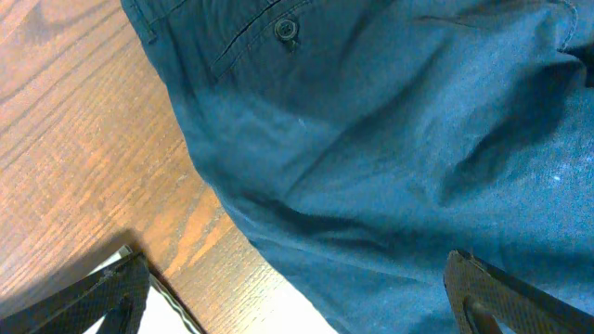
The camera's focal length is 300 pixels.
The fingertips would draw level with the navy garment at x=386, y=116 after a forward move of 106 mm.
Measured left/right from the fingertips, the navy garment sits 55 mm to the right.
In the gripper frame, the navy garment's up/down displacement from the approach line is 23 mm up.
